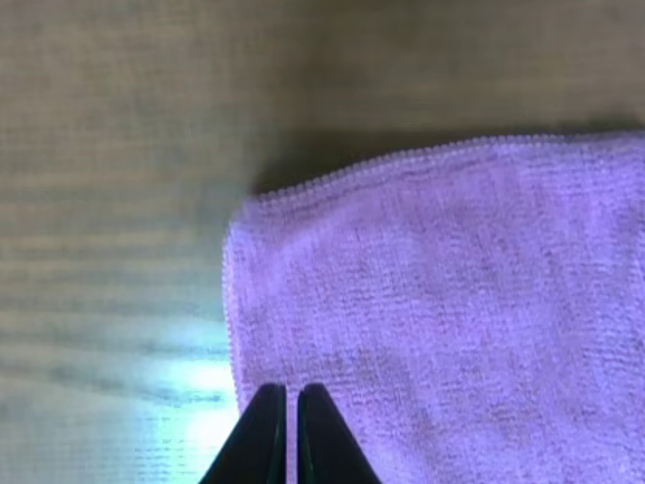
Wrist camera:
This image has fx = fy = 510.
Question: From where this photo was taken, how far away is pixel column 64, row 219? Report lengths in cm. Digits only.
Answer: 17.7

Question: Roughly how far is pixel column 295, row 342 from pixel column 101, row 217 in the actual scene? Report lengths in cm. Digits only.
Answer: 8.3

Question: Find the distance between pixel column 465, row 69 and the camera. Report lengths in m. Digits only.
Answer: 0.171

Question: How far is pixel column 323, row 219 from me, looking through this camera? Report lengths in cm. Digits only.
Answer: 17.7

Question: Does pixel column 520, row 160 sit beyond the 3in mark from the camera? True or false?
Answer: true

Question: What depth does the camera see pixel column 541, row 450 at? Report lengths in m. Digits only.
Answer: 0.191

